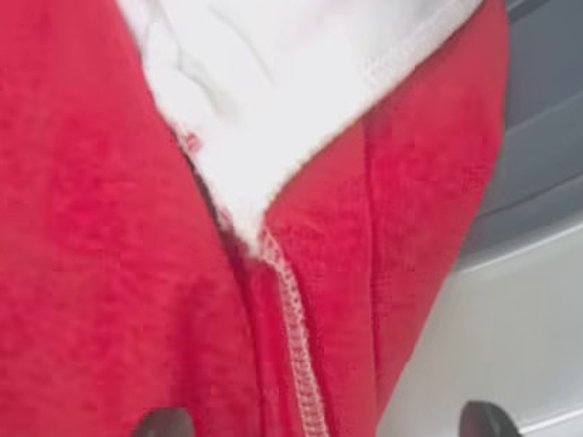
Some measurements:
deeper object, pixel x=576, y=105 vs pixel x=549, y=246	pixel x=549, y=246
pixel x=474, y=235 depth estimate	13.7 cm
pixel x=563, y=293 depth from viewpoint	15.4 cm
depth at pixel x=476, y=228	13.6 cm
